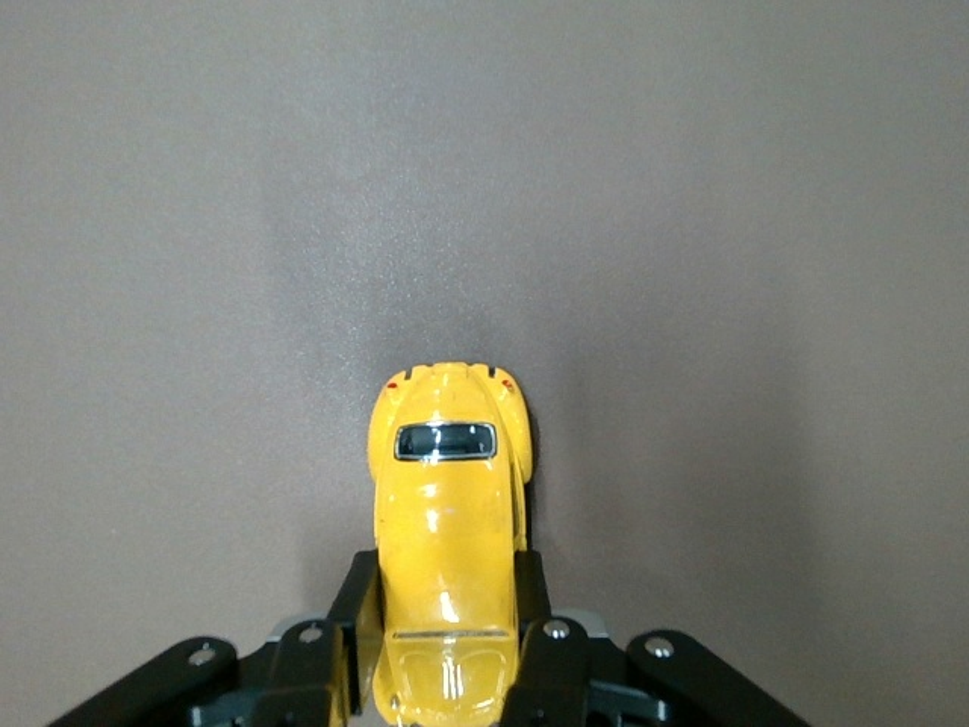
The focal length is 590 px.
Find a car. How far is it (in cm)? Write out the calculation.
Position in the image: (448, 439)
Edges: (377, 544), (527, 544)
Span in pixels = 527 - 377 = 150 px
Physical span ≈ 3.9 cm
Depth = focal length × physical span / span in pixels = 590 × 3.9 / 150 = 15.3 cm
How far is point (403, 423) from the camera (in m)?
0.150
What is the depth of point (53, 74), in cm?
18.3
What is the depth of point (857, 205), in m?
0.179
